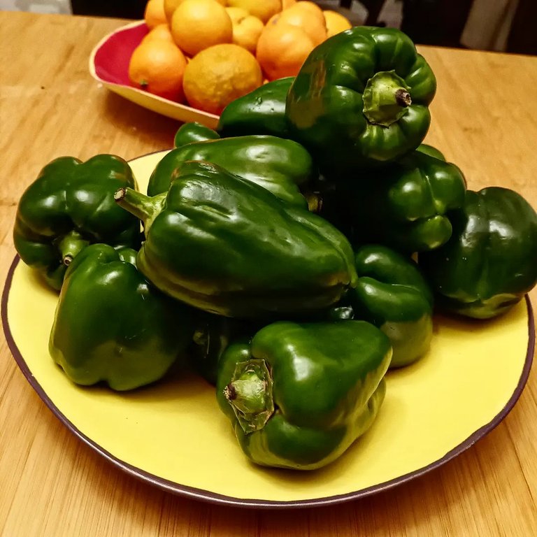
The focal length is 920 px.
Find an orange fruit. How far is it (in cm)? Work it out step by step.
Pixel: (220, 77)
Opposite edges: (184, 94), (256, 59)
Size in pixels = sqrt((256 - 184)**2 + (94 - 59)**2) = 80 px
Physical size ~ 6.2 cm
Depth = focal length * physical size / size in pixels = 920 * 6.2 / 80 = 71.3 cm
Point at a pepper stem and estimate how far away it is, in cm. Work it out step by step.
Pixel: (251, 394)
Opposite edges: (249, 359), (252, 432)
Size in pixels = sqrt((252 - 249)**2 + (432 - 359)**2) = 73 px
Physical size ~ 3.9 cm
Depth = focal length * physical size / size in pixels = 920 * 3.9 / 73 = 49.2 cm
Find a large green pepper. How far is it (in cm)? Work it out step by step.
Pixel: (238, 247)
Opposite edges: (116, 198), (353, 282)
Size in pixels = sqrt((353 - 116)**2 + (282 - 198)**2) = 251 px
Physical size ~ 13.7 cm
Depth = focal length * physical size / size in pixels = 920 * 13.7 / 251 = 50.2 cm
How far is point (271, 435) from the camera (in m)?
0.483
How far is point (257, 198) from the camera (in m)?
0.508
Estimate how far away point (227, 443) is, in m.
0.510
